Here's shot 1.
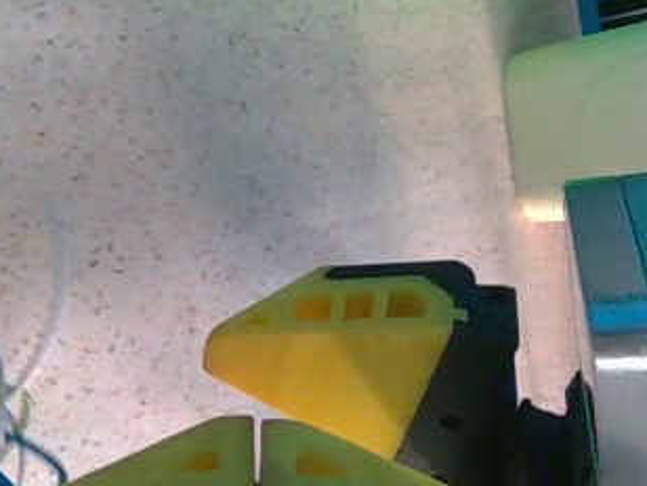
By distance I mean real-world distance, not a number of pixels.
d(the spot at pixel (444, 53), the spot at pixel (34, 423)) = 337 millimetres
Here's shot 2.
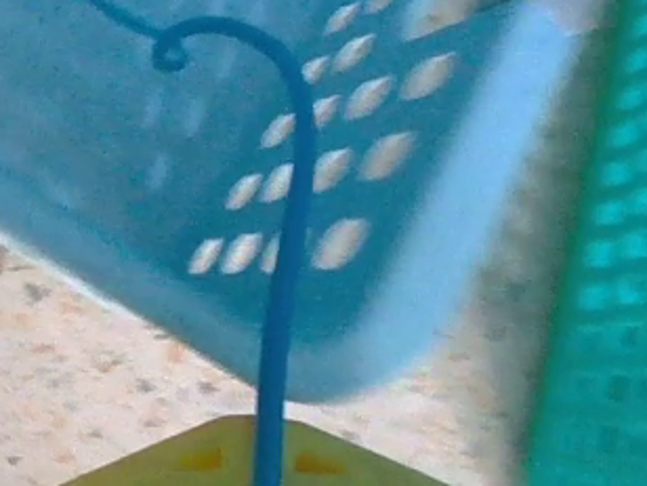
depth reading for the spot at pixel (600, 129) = 222 millimetres
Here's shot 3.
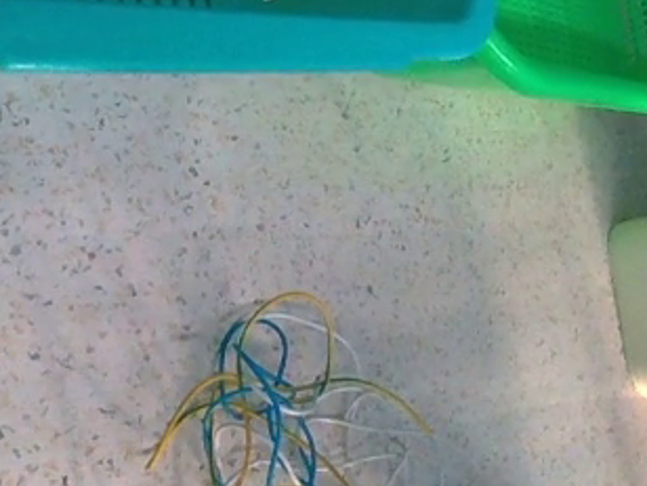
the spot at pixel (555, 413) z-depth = 494 millimetres
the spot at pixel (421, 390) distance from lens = 409 millimetres
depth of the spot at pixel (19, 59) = 161 millimetres
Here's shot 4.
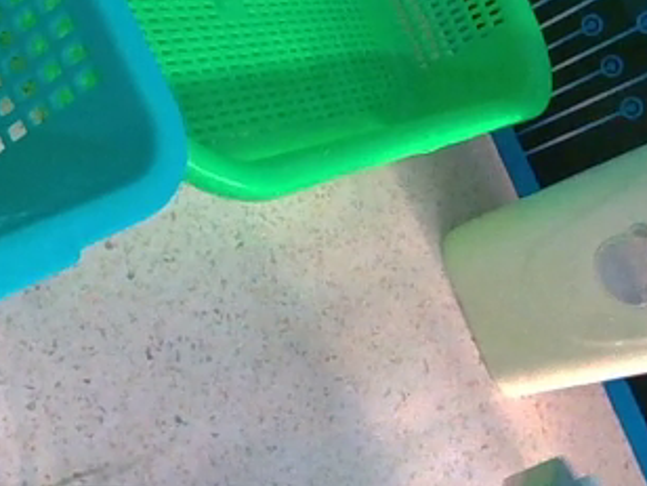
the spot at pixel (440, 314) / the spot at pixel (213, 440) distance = 208 millimetres
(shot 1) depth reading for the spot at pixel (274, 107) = 397 millimetres
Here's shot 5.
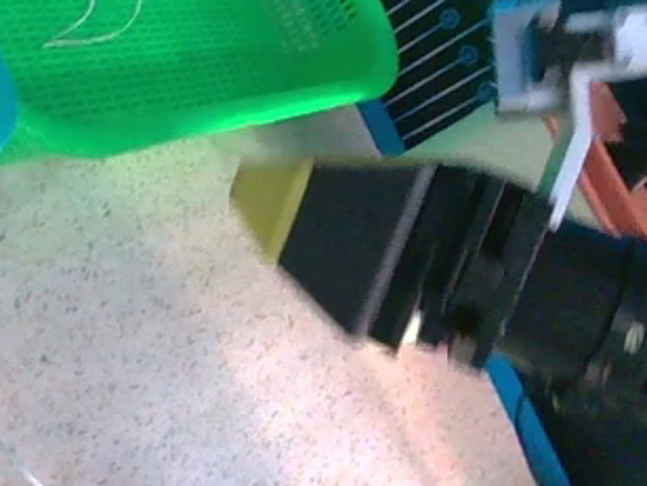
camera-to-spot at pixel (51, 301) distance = 428 millimetres
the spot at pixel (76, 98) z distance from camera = 487 millimetres
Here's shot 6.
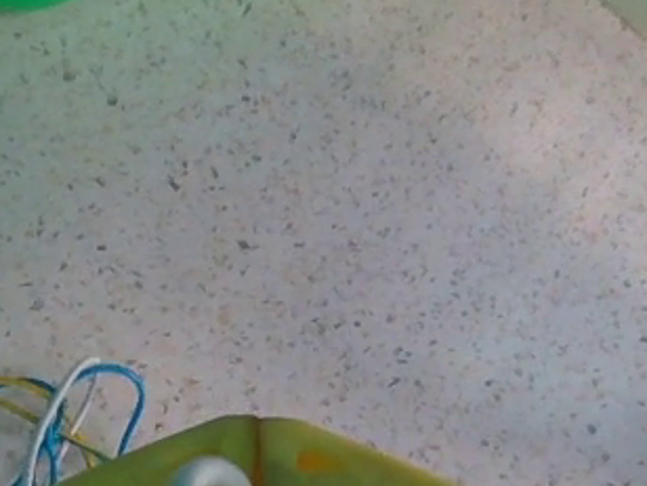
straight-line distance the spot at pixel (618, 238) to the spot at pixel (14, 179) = 245 millimetres
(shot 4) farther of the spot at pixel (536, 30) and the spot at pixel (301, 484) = The spot at pixel (536, 30)
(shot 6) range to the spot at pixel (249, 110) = 300 millimetres
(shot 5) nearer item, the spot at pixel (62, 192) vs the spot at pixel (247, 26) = The spot at pixel (62, 192)
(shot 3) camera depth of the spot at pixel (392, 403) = 392 millimetres
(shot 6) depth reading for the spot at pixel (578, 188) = 357 millimetres
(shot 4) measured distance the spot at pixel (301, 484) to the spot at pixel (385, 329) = 118 millimetres
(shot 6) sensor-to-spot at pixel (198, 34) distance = 302 millimetres
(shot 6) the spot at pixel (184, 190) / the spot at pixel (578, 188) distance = 175 millimetres
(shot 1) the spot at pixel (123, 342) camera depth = 327 millimetres
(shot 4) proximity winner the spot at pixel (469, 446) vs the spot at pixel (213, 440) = The spot at pixel (213, 440)
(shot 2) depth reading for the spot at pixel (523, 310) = 213 millimetres
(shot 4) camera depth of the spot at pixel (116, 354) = 356 millimetres
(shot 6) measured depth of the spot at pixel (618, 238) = 355 millimetres
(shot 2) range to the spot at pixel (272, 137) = 166 millimetres
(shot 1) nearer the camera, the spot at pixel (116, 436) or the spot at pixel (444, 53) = The spot at pixel (116, 436)
